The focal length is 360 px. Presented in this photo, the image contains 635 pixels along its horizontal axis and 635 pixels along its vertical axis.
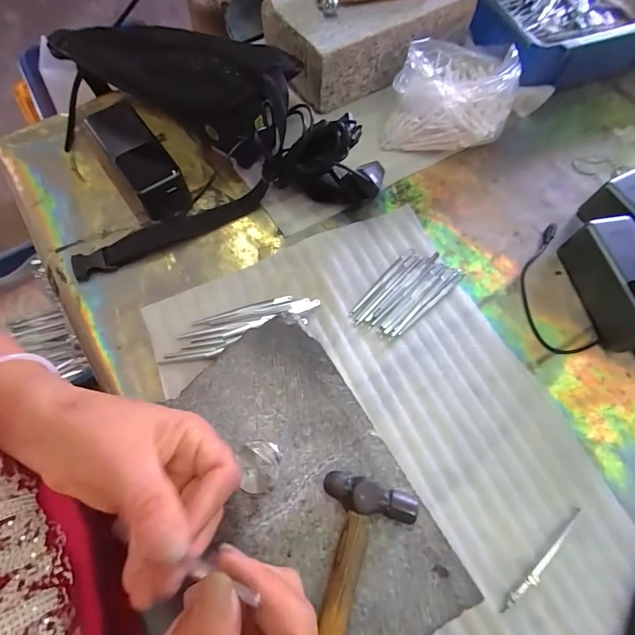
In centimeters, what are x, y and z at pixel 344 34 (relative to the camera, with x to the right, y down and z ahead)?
(3.2, -33.0, 42.1)

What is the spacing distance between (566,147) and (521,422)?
1.270 feet

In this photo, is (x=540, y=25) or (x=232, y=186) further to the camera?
(x=540, y=25)

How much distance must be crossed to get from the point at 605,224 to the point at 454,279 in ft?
0.520

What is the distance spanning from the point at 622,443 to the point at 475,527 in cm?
16.8

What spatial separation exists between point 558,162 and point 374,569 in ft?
1.706

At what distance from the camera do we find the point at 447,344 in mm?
366

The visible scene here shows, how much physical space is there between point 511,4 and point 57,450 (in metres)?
0.793

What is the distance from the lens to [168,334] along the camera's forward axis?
35.9 cm

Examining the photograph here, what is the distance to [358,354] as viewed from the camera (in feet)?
1.179

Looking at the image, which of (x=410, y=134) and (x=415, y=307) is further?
(x=410, y=134)

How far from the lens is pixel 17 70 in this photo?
132.1cm

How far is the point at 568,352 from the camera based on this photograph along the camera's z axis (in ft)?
1.207

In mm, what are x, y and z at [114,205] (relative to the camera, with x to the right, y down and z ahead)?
(-232, -128, 414)

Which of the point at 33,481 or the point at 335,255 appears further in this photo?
the point at 335,255

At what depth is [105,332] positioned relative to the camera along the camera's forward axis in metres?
0.361

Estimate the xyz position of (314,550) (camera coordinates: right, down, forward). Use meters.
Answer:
(-0.002, 0.162, 0.250)

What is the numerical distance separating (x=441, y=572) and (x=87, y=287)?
15.99 inches

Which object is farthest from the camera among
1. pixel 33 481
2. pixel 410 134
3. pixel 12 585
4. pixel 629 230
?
pixel 410 134

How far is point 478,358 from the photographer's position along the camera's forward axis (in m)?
0.363

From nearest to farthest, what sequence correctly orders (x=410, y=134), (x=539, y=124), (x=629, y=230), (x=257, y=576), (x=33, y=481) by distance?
(x=257, y=576) < (x=33, y=481) < (x=629, y=230) < (x=410, y=134) < (x=539, y=124)

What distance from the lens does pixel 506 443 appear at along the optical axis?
332 millimetres

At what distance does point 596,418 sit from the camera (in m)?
0.348
